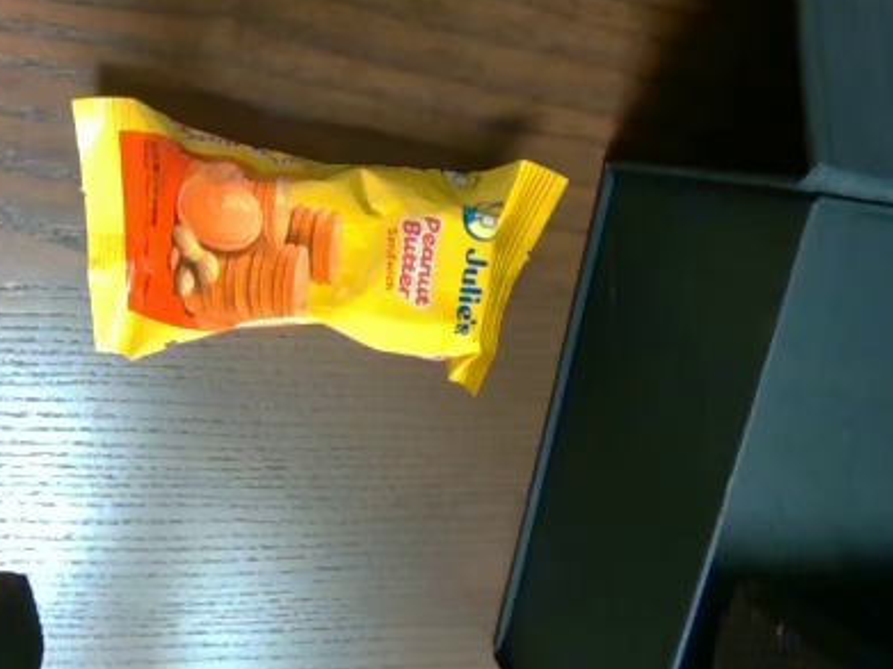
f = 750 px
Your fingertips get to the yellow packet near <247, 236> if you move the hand 29 mm left, 18 mm up and 103 mm forward.
